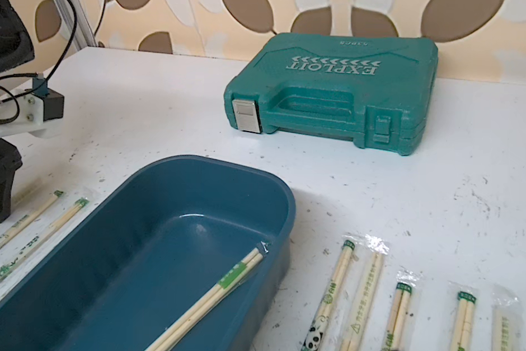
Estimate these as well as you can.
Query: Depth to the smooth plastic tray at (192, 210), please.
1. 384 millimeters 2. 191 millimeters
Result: 1.
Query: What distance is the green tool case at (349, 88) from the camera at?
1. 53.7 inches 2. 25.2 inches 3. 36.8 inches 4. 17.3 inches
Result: 4.
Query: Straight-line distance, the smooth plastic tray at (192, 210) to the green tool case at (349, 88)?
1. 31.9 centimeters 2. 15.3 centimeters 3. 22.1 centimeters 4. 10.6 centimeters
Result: 3.
